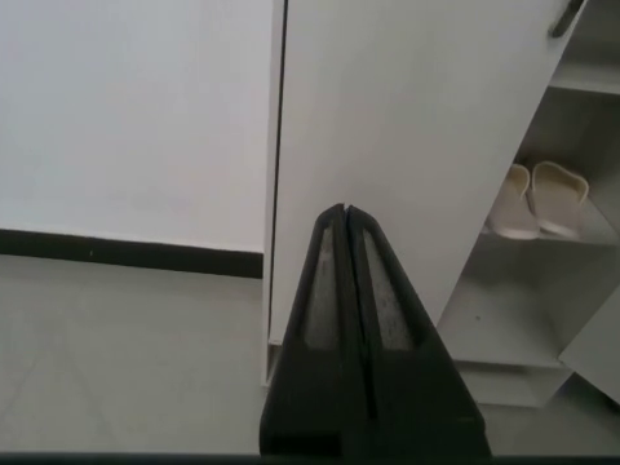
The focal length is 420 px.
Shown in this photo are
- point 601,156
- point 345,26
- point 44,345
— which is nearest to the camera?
point 345,26

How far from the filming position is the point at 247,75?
2.070 ft

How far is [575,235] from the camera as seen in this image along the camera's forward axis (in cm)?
55.1

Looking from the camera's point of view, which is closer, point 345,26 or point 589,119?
point 345,26

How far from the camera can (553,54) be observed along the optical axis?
1.155ft

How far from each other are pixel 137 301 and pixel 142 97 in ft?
1.269

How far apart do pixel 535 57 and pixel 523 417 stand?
0.636 meters

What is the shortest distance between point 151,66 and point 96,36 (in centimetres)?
8.3

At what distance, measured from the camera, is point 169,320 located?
79.3 cm

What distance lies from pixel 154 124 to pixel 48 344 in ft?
1.417

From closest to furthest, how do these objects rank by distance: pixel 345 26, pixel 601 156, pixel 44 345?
pixel 345 26
pixel 601 156
pixel 44 345

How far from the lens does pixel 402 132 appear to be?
0.396 meters

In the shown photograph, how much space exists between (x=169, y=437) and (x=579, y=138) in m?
0.805

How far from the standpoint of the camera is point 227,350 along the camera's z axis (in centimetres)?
76.3

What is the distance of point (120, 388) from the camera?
2.280ft

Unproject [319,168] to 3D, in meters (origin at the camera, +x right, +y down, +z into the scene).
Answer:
(0.009, -0.063, 0.419)

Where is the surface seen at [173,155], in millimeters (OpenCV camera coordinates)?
(-233, -131, 720)

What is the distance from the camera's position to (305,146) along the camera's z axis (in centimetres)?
40.3

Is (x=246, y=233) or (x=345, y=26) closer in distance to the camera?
(x=345, y=26)

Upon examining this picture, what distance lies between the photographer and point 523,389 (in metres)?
0.750

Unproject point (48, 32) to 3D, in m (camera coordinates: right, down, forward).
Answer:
(-0.377, -0.288, 0.608)

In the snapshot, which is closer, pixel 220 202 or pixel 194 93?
pixel 194 93

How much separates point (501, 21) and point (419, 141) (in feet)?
0.381
